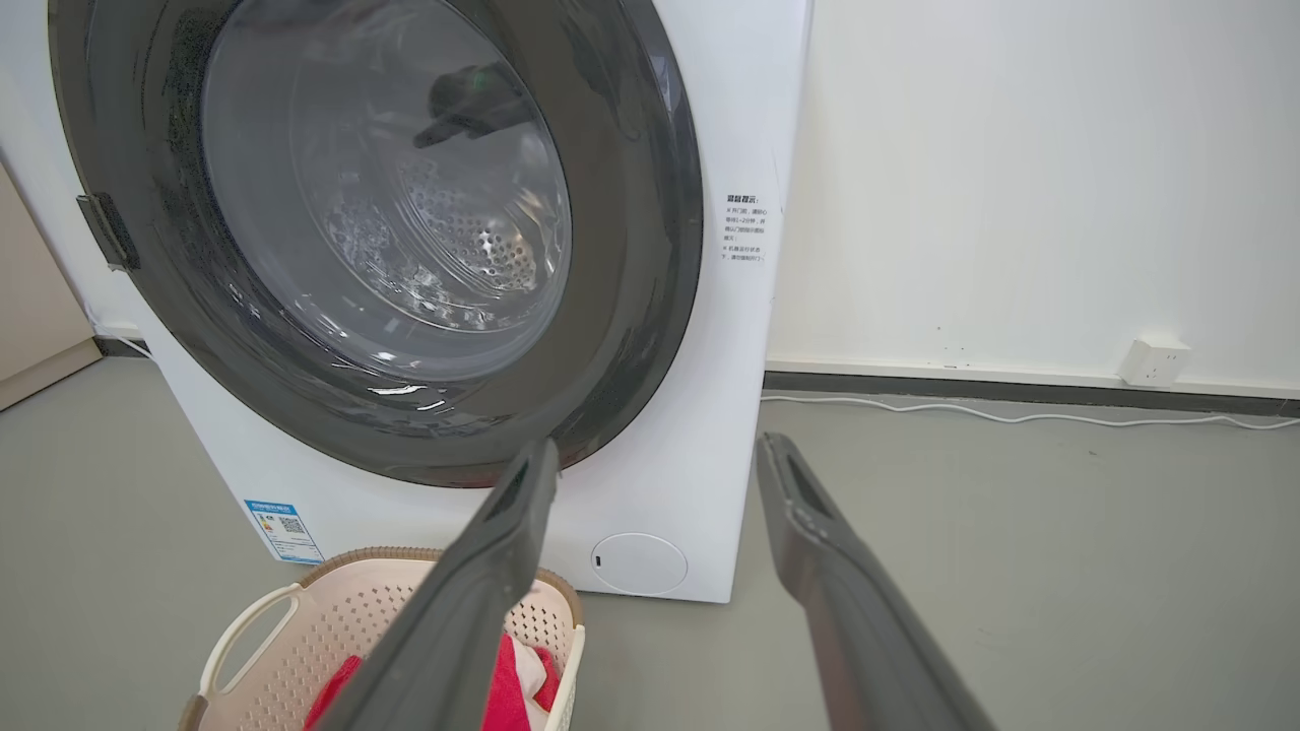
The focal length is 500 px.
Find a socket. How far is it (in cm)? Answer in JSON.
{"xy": [1158, 358], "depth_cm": 84.6}
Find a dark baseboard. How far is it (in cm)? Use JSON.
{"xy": [783, 382], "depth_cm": 96.7}
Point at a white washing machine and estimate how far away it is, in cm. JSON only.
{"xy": [435, 199], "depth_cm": 40.2}
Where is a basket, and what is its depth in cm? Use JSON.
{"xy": [349, 597], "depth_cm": 51.4}
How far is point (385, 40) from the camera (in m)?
0.332
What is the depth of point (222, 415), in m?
0.515
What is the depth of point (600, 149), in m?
0.300
